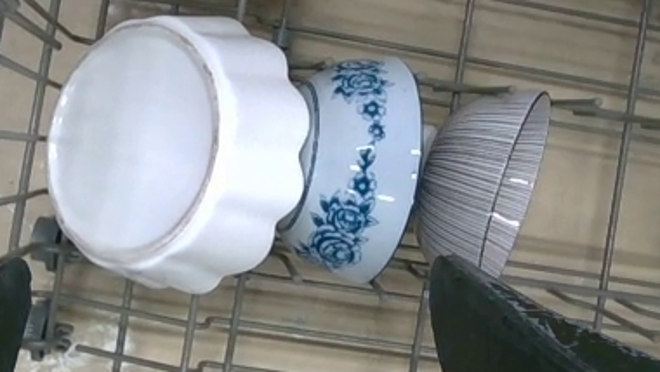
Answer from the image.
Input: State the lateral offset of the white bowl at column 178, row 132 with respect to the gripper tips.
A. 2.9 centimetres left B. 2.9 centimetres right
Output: A
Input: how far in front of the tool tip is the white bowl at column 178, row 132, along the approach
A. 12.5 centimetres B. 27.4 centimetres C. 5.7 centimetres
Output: A
